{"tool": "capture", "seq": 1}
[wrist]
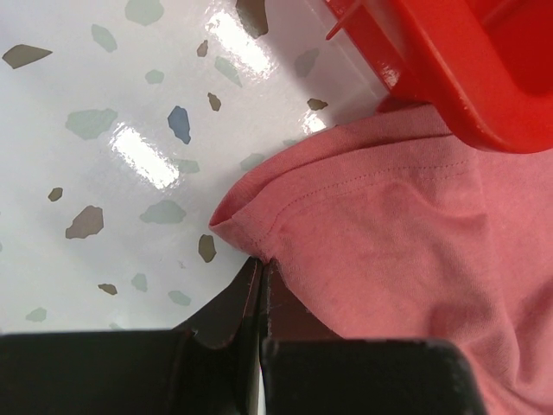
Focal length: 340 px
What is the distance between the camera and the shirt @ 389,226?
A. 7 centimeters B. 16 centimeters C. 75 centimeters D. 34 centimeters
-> B
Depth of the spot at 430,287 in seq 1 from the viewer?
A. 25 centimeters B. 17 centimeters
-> B
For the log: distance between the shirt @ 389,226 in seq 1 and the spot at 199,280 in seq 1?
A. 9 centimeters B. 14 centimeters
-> A
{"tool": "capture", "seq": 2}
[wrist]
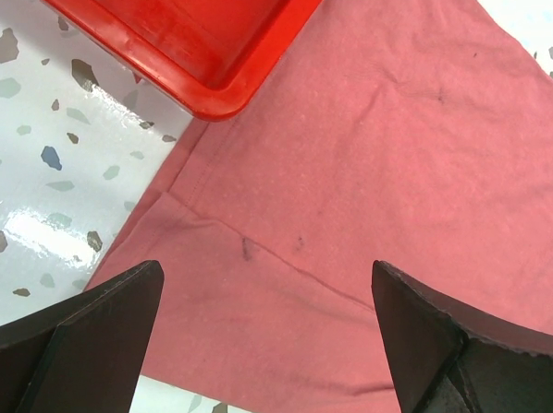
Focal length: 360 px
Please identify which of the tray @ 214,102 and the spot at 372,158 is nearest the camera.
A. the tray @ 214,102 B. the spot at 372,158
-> A
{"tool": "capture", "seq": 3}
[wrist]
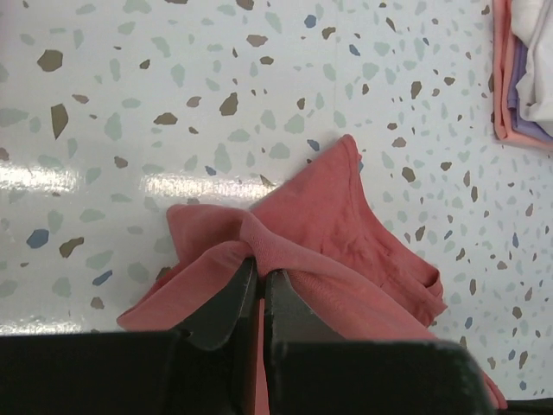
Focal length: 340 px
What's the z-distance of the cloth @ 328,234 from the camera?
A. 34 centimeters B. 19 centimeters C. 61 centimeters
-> A
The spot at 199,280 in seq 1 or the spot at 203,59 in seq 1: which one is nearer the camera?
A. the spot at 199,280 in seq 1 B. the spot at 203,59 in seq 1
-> B
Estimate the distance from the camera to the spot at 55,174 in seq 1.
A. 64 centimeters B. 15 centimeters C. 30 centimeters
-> B
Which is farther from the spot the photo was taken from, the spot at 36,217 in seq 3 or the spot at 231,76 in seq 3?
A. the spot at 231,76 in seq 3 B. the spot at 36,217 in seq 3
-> A
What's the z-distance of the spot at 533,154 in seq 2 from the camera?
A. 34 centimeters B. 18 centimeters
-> A
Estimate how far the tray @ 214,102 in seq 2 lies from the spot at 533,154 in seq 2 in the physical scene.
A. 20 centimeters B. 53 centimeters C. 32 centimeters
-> C
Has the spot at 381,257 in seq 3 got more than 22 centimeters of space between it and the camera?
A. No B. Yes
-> B
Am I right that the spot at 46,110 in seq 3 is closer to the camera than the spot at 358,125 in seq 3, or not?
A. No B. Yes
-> B
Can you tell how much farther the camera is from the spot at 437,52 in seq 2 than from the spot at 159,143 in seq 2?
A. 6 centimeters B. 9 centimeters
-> A
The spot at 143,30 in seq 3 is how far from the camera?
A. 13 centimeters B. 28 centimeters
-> B
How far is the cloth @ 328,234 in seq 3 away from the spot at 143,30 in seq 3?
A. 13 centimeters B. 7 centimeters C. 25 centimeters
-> C
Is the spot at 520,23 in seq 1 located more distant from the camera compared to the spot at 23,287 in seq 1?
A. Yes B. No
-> B
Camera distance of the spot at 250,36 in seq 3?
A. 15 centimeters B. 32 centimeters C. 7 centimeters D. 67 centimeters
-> B
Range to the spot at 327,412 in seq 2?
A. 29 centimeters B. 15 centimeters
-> A
